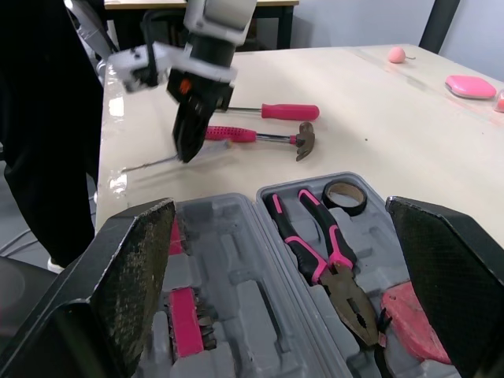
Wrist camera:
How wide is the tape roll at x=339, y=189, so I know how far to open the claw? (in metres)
~0.043 m
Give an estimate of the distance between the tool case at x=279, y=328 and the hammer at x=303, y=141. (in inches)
~9.6 in
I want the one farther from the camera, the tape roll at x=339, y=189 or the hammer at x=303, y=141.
the hammer
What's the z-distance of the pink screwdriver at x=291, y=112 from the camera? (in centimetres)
~44.9 cm
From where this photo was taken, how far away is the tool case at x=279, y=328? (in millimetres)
~208 mm
